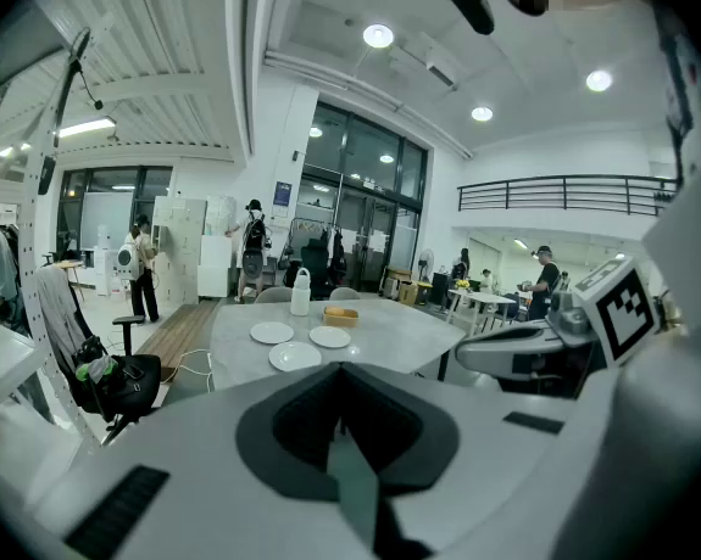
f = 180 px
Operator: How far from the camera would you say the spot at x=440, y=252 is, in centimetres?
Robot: Seen from the camera, the spot at x=440, y=252 lies at a depth of 475.9 centimetres.
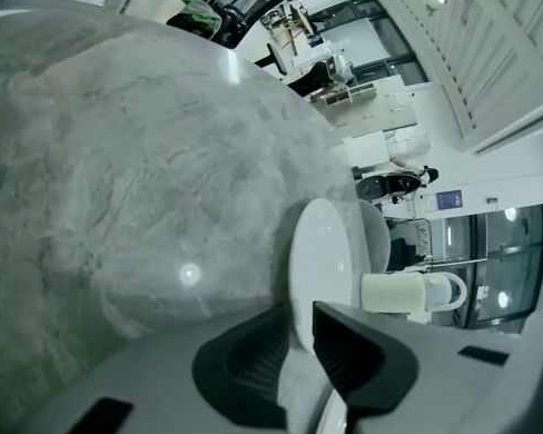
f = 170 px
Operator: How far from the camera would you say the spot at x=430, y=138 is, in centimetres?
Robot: Seen from the camera, the spot at x=430, y=138 lies at a depth of 182.6 centimetres.
